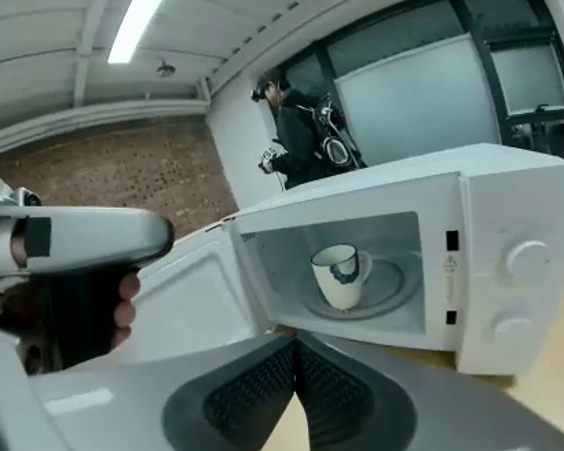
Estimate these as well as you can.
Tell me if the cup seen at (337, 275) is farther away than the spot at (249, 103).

Nope

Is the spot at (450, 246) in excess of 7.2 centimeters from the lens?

Yep

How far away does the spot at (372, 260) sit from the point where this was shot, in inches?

18.0 inches

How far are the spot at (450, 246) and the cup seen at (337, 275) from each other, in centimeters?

16.6 centimeters

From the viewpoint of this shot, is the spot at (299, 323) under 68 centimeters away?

Yep

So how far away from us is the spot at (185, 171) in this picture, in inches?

119.9 inches

